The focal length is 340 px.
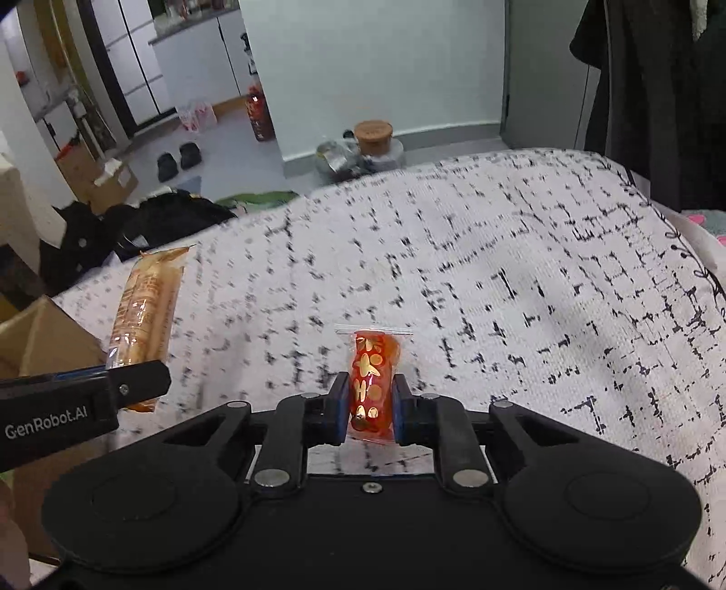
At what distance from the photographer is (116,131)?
6.678 feet

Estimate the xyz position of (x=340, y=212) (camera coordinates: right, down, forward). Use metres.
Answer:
(-0.030, -0.081, 0.311)

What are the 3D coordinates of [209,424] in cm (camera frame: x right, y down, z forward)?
(-4.3, 3.3, 7.8)

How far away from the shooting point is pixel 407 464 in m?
0.17

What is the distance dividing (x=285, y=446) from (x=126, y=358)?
125 mm

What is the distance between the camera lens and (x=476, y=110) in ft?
3.85

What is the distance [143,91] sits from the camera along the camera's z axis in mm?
1941

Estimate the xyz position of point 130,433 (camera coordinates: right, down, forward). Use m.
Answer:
(-0.193, 0.108, 0.205)

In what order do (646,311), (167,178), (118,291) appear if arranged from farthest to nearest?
(167,178) > (118,291) > (646,311)

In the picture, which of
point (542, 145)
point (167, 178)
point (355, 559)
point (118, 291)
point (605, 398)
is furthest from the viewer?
point (167, 178)

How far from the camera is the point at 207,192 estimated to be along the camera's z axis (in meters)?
1.28

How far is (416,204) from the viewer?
291 millimetres

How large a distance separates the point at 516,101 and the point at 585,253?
116.9 cm

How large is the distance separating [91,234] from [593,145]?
156.7 cm

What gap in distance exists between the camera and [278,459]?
0.06 m

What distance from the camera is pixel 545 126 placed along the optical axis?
0.95 m

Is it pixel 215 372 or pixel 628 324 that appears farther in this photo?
pixel 215 372

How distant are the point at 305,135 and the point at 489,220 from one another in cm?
112.5

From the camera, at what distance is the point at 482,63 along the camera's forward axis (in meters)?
1.01

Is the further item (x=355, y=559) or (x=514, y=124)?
(x=514, y=124)

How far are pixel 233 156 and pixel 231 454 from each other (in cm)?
168.7

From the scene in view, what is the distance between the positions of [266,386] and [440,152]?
1241mm

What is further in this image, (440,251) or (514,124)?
(514,124)
